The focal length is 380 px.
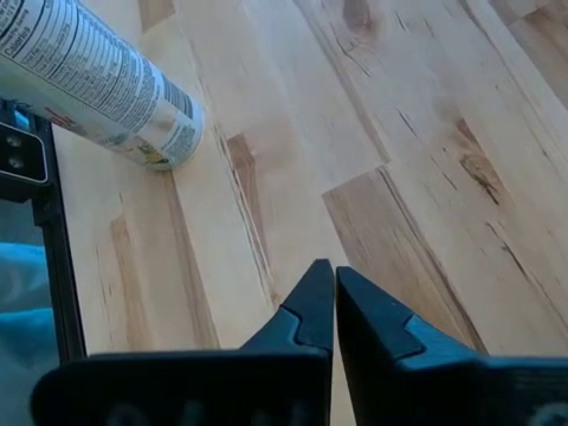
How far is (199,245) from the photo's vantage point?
24.6 centimetres

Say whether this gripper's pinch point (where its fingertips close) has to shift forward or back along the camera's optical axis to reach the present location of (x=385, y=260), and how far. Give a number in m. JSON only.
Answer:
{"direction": "forward", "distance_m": 0.093}

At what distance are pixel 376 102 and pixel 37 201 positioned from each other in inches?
10.31

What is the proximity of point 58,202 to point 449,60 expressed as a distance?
0.944ft

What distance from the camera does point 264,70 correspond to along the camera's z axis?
0.849 ft

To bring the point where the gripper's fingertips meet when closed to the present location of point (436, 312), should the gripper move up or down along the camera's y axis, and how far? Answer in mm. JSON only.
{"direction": "down", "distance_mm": 31}

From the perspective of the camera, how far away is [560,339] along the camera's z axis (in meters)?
0.165

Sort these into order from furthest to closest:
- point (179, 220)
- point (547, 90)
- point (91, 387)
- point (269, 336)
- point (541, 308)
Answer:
point (179, 220) → point (547, 90) → point (541, 308) → point (269, 336) → point (91, 387)

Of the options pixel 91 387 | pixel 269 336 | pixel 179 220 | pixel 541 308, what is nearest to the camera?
pixel 91 387

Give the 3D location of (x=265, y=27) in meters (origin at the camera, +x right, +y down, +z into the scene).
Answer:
(-0.012, -0.129, 0.267)

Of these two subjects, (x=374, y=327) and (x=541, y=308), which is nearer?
(x=374, y=327)

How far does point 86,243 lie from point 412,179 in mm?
226

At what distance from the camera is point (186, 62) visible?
28.7cm

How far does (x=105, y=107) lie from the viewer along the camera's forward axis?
0.200 meters

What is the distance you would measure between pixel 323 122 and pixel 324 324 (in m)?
0.181

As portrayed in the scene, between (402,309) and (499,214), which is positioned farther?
(499,214)

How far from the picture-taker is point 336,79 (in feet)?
0.778

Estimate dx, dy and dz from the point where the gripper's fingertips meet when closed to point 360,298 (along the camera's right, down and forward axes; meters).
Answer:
(0.000, 0.000, -0.027)

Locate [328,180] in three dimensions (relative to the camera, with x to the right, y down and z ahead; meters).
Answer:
(0.026, -0.019, 0.224)

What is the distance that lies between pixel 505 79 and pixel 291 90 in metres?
0.124

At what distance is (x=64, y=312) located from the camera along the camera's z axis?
272 millimetres

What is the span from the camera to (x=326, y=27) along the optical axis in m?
0.249

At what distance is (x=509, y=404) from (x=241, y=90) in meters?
0.253

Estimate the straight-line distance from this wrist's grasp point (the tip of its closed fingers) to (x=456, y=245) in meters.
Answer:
0.108

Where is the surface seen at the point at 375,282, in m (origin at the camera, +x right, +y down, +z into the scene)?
(0.049, 0.036, 0.201)

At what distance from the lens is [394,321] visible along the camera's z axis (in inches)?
2.77

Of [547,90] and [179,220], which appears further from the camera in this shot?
[179,220]
